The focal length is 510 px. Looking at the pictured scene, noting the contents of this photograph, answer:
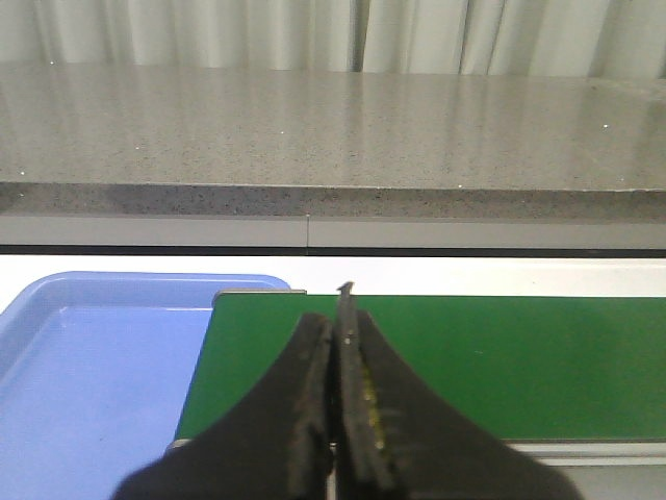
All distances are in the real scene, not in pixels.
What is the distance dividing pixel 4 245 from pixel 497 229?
0.588 meters

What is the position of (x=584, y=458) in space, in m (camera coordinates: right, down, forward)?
(0.156, 0.145, 0.321)

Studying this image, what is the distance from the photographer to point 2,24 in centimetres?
106.1

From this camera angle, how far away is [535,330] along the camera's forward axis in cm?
40.6

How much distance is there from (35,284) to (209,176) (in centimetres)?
20.8

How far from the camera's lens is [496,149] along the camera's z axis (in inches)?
27.48

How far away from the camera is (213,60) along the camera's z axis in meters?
1.083

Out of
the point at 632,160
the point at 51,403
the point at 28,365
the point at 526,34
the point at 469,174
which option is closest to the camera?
the point at 51,403

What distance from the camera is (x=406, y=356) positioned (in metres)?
0.378

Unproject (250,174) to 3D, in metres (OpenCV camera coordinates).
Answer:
(-0.099, -0.062, 0.606)

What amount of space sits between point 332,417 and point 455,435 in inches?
1.26

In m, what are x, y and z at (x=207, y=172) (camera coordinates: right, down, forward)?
(-0.150, -0.065, 0.608)

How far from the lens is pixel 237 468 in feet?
0.201

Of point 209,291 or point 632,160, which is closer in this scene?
point 209,291

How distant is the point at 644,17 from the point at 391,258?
2.959ft

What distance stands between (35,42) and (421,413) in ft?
4.187

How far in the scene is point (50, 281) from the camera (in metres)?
0.511

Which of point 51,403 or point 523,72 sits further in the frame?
point 523,72

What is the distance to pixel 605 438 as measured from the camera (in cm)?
31.9

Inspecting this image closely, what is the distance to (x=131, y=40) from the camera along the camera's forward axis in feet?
3.471

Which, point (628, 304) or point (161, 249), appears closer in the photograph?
point (628, 304)

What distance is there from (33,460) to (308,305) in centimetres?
22.7

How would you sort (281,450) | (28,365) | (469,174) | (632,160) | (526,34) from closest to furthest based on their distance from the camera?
(281,450)
(28,365)
(469,174)
(632,160)
(526,34)
